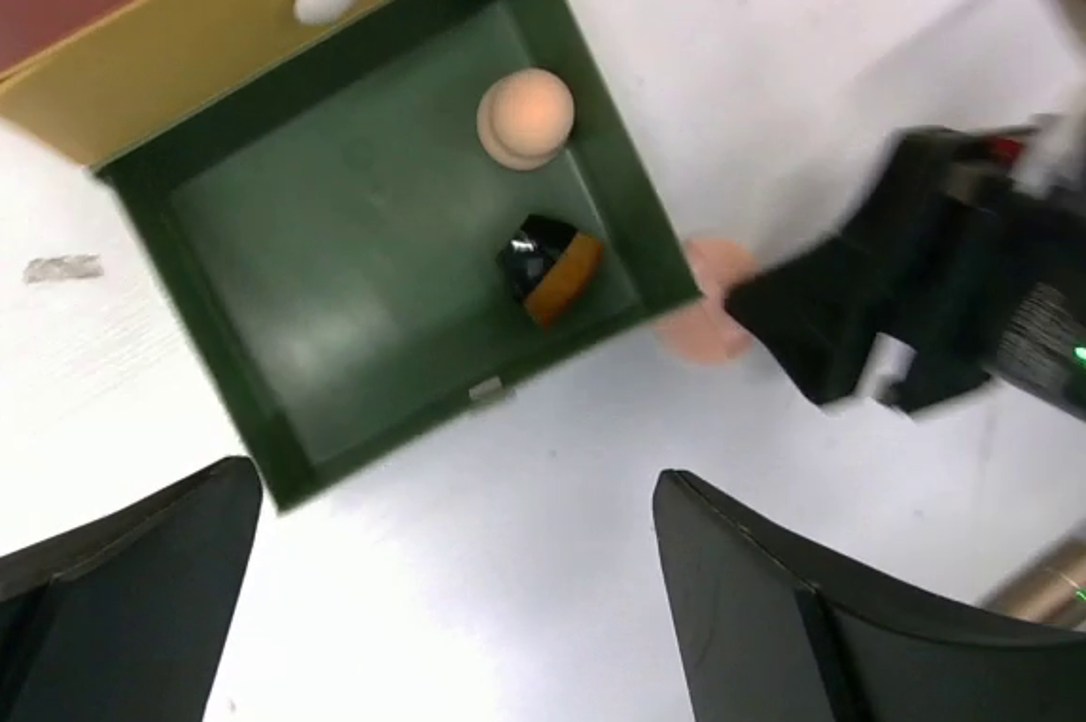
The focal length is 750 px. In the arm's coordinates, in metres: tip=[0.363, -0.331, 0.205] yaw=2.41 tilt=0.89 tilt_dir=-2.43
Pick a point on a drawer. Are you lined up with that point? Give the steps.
Drawer: pixel (324, 218)
Going straight down, the gripper lands at: (413, 435)
Error right in the picture ≈ -0.037 m
Error up in the picture ≈ 0.093 m
Picture right, in the arm's axes = (cos(yaw), sin(yaw)) = (cos(2.41), sin(2.41)) = (-0.744, 0.668)
Picture up, in the arm's axes = (-sin(yaw), cos(yaw)) = (-0.668, -0.744)
Move = error right · picture right + error up · picture up = -0.037 · (-0.744, 0.668) + 0.093 · (-0.668, -0.744) = (-0.035, -0.094) m
Target = tip + move = (0.363, -0.331) + (-0.035, -0.094) = (0.328, -0.425) m
Length of the move = √((-0.035)² + (-0.094)²) = 0.100 m
Lined up (within 0.02 m)? 0.100 ≥ 0.02, so no
